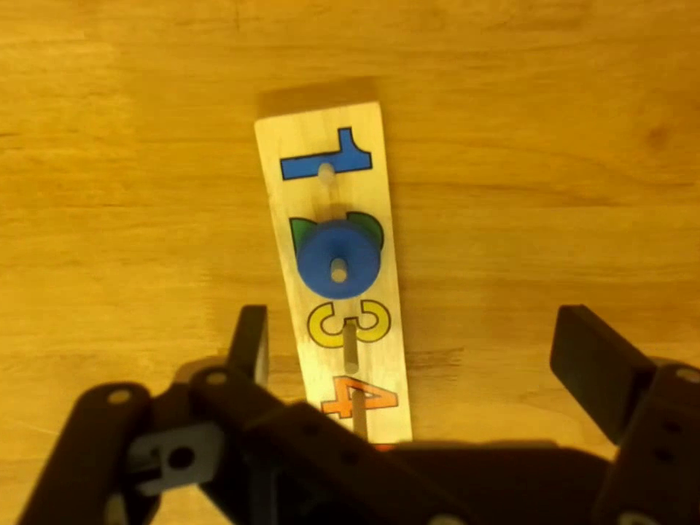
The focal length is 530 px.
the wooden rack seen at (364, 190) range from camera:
24 centimetres
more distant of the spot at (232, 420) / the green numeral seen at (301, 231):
The green numeral seen at (301, 231)
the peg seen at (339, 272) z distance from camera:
24 centimetres
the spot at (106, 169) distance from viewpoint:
24 centimetres
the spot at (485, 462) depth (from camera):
9 centimetres
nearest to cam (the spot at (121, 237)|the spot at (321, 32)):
The spot at (321, 32)
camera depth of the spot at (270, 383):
29 centimetres
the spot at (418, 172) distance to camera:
24 centimetres
